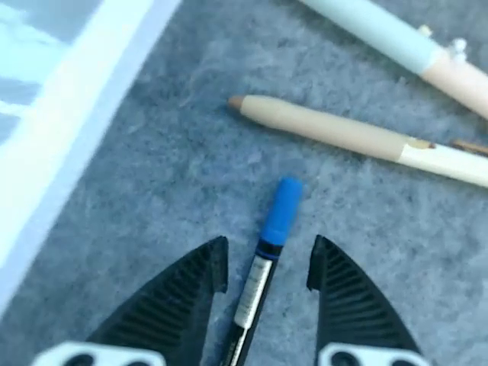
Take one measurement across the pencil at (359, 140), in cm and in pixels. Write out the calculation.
True size ≈ 1.1 cm
Edges: (356, 151), (364, 123)
Size in the image = √((364 − 356)² + (151 − 123)²) = 29 px
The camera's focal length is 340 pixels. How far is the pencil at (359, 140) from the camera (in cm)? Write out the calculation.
Distance = focal length × true size / size in the image = 340 × 1.1 / 29 = 12.9 cm
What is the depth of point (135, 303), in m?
0.091
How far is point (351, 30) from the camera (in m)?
0.133
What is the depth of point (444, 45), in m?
0.135
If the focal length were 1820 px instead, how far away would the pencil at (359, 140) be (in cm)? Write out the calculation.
Distance = focal length × true size / size in the image = 1820 × 1.1 / 29 = 69.0 cm
